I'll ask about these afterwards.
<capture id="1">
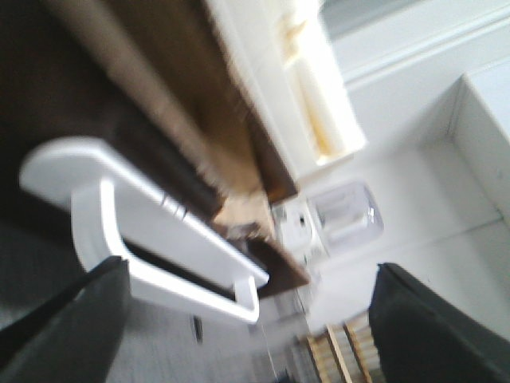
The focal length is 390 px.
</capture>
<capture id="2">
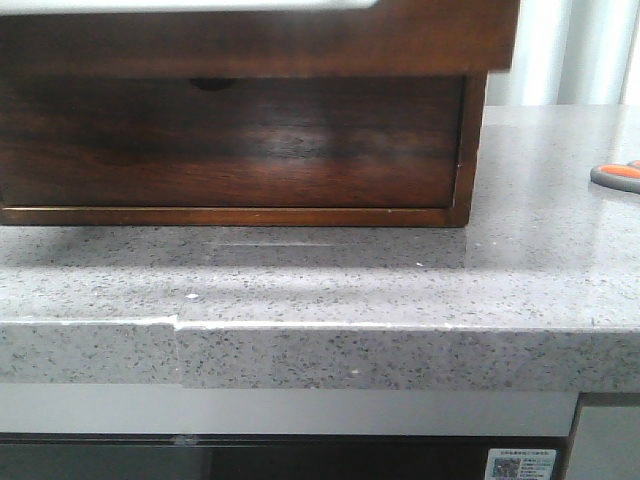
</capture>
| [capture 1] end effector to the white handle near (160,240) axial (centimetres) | 7.6 |
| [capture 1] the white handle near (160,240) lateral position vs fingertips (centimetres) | 4.6 to the left |
